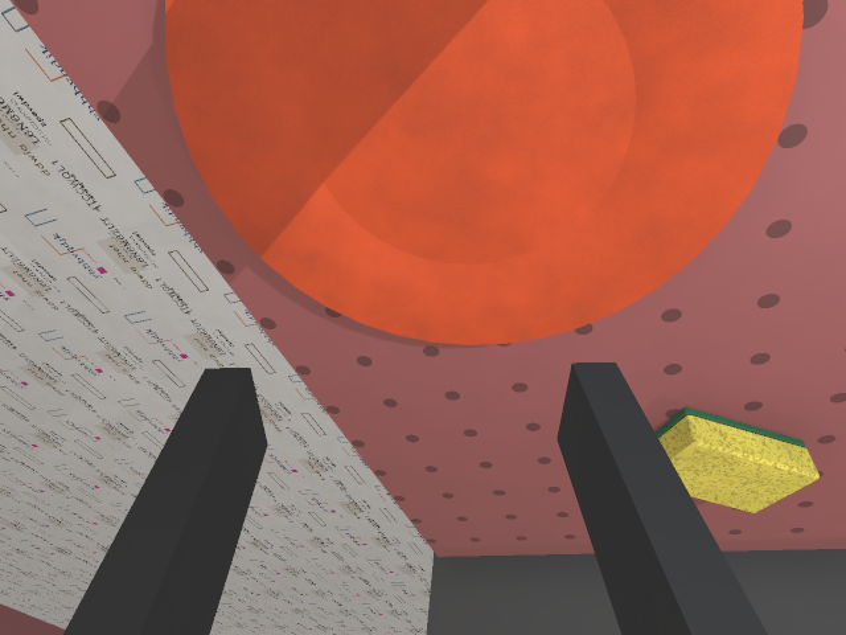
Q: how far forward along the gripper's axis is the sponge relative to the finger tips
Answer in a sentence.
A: The approach-axis offset between the TCP and the sponge is 0.15 m.
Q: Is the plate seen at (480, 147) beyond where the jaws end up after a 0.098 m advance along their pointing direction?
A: yes
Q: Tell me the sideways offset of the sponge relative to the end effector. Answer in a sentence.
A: The arm's lateral step to align the jaws with the sponge is 0.22 m right.
